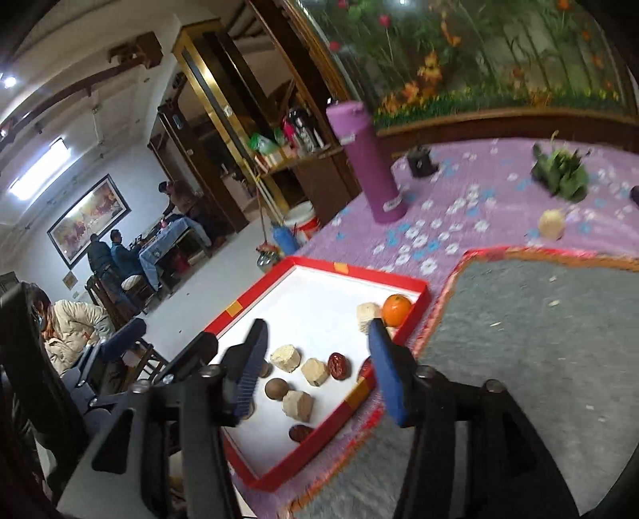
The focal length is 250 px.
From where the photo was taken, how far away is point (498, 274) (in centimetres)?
21.3

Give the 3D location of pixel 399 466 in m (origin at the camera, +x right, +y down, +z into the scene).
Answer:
(0.061, 0.150, 0.127)

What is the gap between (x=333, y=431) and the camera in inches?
6.70

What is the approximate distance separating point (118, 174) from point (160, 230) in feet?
5.889

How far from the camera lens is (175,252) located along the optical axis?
3.271m

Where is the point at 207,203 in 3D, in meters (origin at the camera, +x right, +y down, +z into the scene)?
(-1.779, -0.969, 3.652)

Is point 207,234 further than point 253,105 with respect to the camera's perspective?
Yes

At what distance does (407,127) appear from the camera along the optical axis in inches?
45.23

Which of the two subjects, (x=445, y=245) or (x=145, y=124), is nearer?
(x=445, y=245)

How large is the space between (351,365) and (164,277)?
369.8 cm

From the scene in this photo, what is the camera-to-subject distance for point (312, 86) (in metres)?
1.336

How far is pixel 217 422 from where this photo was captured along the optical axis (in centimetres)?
6.0

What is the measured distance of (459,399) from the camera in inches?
2.54

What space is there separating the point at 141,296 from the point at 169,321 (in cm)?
109.5

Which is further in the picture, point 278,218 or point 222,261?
point 222,261

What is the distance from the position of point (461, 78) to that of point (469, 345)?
1.350 meters

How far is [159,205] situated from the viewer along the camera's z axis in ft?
13.271
